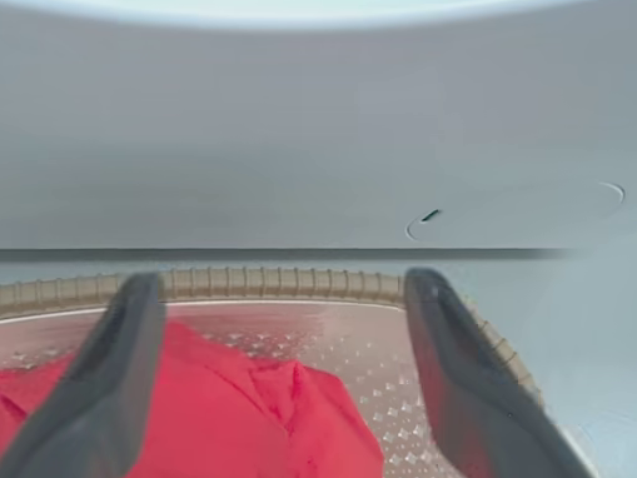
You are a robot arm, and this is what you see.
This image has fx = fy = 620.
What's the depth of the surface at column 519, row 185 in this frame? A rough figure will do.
About 26 centimeters.
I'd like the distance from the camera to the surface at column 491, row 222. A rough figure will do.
About 30 centimeters.
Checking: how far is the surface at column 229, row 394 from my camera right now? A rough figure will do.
About 19 centimeters.
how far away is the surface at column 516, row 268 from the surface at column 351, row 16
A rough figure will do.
About 28 centimeters.
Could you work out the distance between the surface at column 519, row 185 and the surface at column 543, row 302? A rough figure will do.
About 15 centimeters.
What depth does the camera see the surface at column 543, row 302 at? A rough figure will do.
About 38 centimeters.
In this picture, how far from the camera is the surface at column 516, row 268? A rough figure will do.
About 39 centimeters.
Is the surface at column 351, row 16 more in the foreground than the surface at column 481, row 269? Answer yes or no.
Yes.
